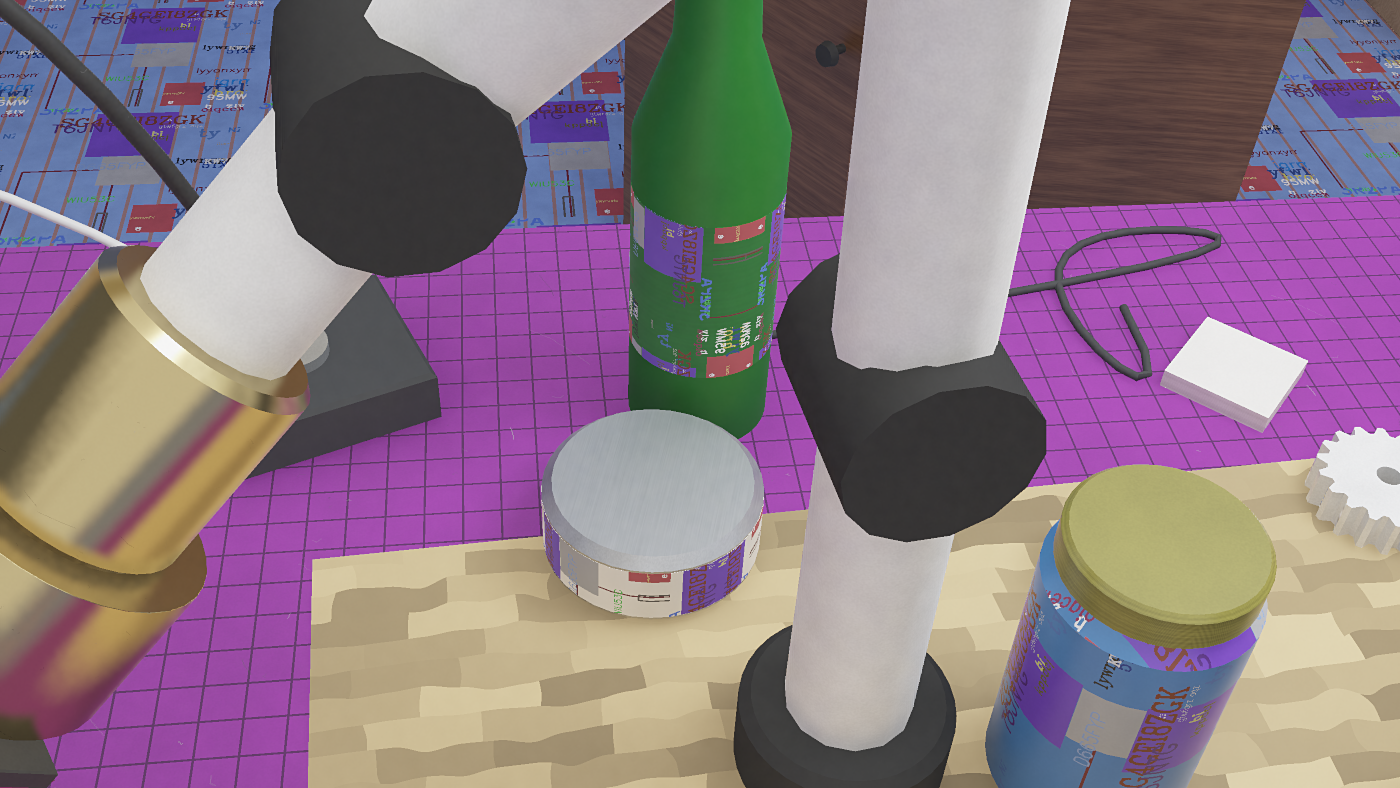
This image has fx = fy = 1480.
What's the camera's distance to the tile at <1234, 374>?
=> 66.2 cm
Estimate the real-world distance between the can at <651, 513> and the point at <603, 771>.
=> 9.6 cm
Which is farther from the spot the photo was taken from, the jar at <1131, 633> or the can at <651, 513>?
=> the can
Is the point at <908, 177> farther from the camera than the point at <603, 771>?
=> no
